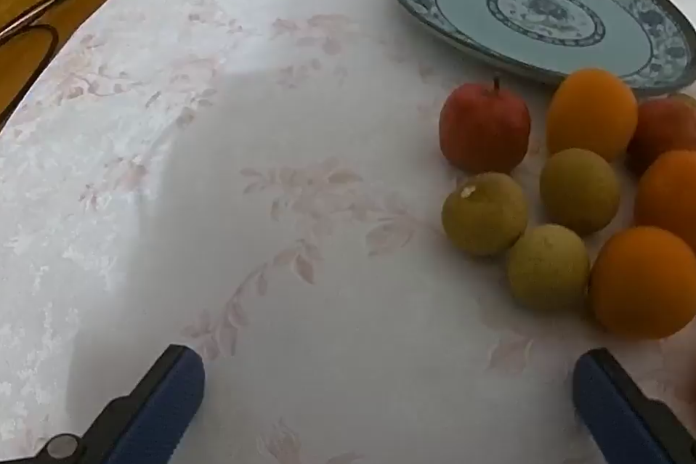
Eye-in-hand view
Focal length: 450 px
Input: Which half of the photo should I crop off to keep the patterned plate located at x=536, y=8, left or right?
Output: Left.
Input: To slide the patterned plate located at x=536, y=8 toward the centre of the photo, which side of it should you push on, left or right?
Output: Right.
